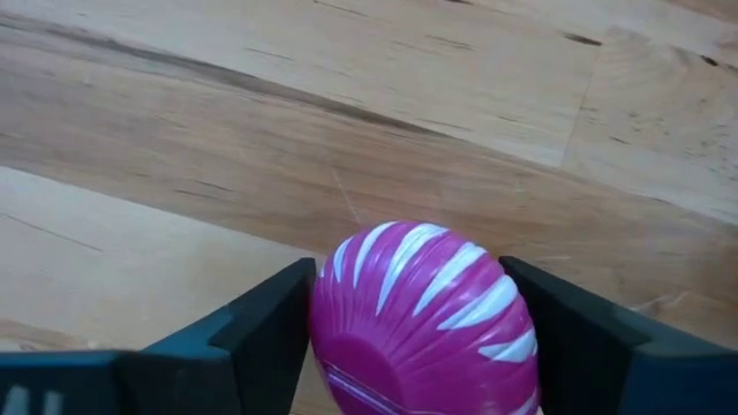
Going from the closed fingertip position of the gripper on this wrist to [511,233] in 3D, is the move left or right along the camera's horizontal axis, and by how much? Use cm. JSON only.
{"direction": "right", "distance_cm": 3.0}

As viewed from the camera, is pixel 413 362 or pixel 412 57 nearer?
pixel 413 362

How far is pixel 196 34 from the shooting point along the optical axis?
0.102 m

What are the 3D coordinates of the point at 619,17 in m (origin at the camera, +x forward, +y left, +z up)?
(0.104, -0.068, 0.054)

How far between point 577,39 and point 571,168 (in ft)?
0.119

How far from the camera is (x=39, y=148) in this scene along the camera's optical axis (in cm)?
10.4

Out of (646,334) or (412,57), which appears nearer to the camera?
(646,334)

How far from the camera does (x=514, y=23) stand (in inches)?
4.08

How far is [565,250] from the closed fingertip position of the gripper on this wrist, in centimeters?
4.7

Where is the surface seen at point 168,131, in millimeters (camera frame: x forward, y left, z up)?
(105, 58, 22)

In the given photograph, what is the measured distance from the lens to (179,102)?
0.104 metres

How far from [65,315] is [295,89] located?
0.316 feet

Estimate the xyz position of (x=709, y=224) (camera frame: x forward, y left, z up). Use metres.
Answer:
(0.112, -0.101, -0.004)

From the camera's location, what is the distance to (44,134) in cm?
10.4

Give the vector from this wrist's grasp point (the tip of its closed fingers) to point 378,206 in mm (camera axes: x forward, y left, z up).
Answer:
(0, 10, 20)

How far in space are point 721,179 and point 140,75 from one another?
171 millimetres

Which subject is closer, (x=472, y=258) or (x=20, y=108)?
(x=472, y=258)

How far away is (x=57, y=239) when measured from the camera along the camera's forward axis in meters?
0.108

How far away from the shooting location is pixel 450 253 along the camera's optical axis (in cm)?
7.6

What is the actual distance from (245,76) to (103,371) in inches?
3.42

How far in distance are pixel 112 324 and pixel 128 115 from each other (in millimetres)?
62

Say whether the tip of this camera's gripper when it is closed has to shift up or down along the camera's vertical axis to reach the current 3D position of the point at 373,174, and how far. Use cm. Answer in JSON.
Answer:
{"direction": "up", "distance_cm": 2.9}

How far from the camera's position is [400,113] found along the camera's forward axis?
10.6cm

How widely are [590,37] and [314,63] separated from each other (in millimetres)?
78

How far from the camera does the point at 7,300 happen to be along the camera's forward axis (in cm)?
11.0
